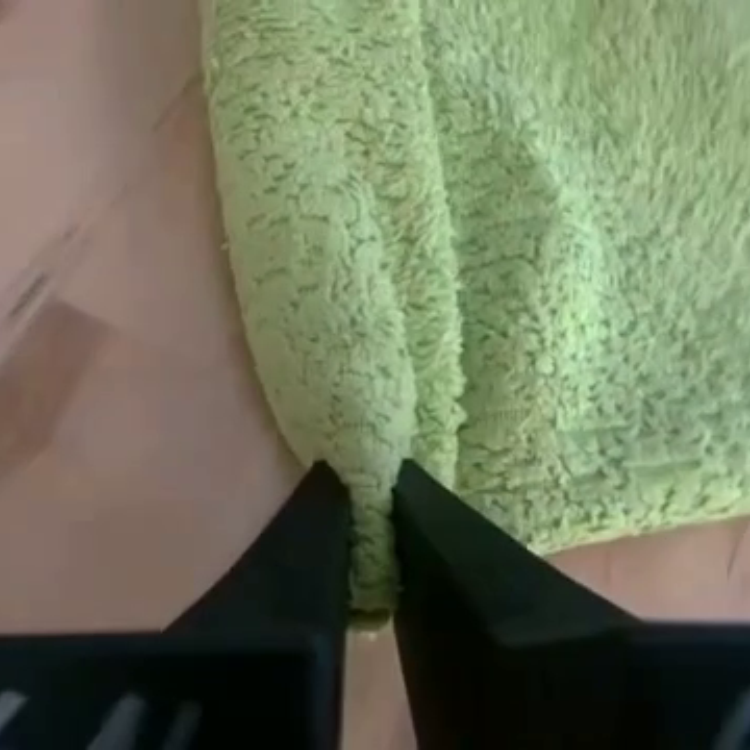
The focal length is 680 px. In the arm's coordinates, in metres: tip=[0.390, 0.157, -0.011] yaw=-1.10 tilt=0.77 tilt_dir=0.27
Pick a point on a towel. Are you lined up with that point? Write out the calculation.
Towel: pixel (361, 451)
Spot straight below the gripper: (365, 492)
Gap right in the picture: about -0.003 m
Gap up in the picture: about 0.006 m
Picture right, in the arm's axes = (cos(yaw), sin(yaw)) = (cos(-1.10), sin(-1.10)) = (0.454, -0.891)
Picture up, in the arm's axes = (-sin(yaw), cos(yaw)) = (0.891, 0.454)
Move = gap right * picture right + gap up * picture up = -0.003 * (0.454, -0.891) + 0.006 * (0.891, 0.454) = (0.004, 0.005) m
Target = tip + move = (0.390, 0.157) + (0.004, 0.005) = (0.394, 0.162) m
Distance to move = sqrt(0.004^2 + 0.005^2) = 0.006 m
Lined up (within 0.02 m)? 0.006 < 0.02, so yes
